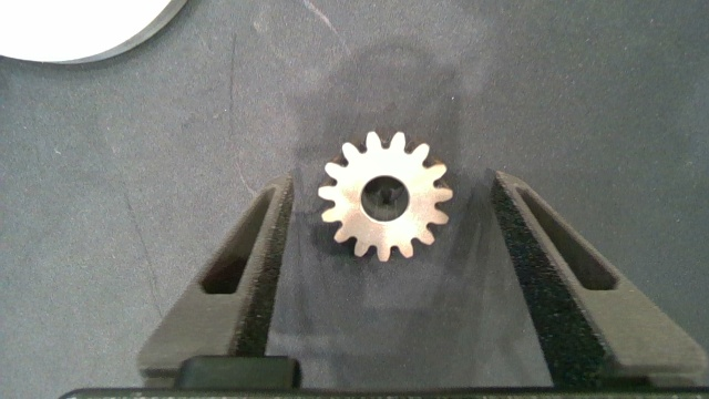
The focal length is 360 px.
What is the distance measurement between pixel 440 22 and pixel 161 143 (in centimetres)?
11.3

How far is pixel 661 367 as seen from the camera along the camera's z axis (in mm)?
62

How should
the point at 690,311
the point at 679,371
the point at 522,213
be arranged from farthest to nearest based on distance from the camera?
the point at 690,311 > the point at 522,213 > the point at 679,371

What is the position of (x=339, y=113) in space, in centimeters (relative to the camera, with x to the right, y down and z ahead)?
(-0.7, -3.2, 13.2)

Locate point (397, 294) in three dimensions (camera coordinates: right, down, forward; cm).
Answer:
(1.6, 3.9, 14.8)

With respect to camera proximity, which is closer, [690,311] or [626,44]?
[626,44]

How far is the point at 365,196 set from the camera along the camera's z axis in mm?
123

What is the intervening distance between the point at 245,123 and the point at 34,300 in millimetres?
130

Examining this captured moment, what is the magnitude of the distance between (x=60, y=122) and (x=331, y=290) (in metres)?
0.127

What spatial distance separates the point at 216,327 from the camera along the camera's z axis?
0.069 meters

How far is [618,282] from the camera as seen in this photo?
77 mm

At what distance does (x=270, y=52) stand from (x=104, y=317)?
5.47 inches

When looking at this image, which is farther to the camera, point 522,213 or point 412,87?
point 412,87

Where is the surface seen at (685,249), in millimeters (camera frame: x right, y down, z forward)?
(123, 19, 135)

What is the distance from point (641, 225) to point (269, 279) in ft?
0.447

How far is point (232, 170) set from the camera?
141 millimetres

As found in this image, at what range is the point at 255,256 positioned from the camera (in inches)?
3.32

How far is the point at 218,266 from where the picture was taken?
86mm

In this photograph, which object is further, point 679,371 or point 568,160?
point 568,160

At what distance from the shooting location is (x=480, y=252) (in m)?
0.141

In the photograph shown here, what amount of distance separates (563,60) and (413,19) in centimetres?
5.3

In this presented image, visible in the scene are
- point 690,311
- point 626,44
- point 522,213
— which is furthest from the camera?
point 690,311

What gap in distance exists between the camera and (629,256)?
0.137m
